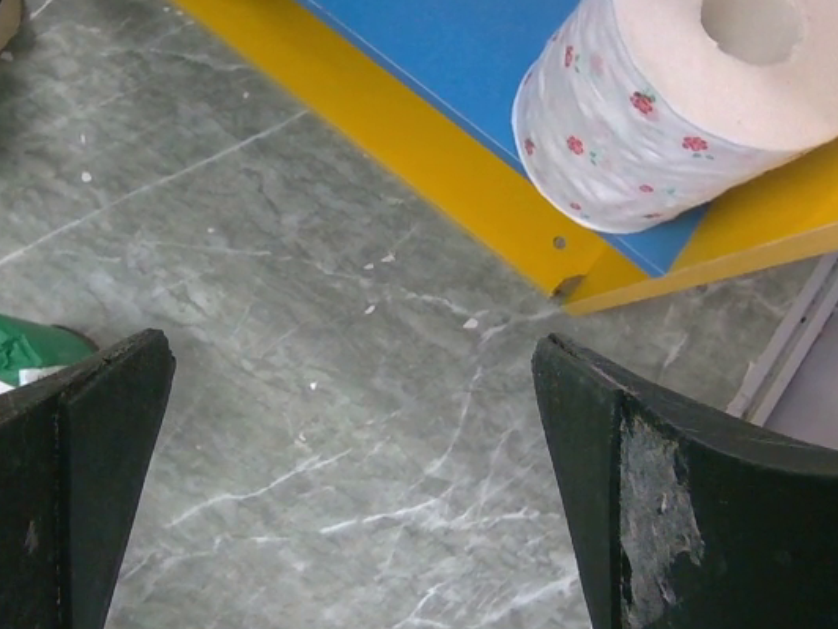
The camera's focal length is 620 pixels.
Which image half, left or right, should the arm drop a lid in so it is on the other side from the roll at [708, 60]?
Left
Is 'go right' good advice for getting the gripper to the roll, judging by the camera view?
Yes
